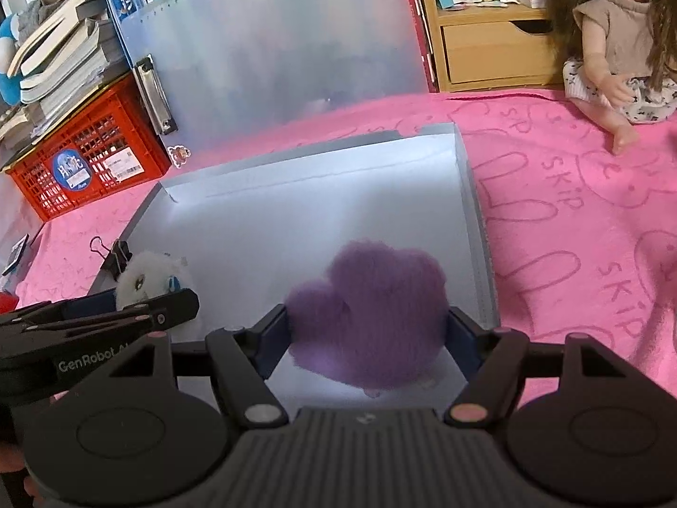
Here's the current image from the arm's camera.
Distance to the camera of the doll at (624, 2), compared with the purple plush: farther.
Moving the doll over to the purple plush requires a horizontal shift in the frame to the left.
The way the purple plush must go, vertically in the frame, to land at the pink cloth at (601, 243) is up.
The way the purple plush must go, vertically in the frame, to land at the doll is up.
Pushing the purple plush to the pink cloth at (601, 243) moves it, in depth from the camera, farther
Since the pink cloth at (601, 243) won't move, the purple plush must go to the right in the image to meet it.
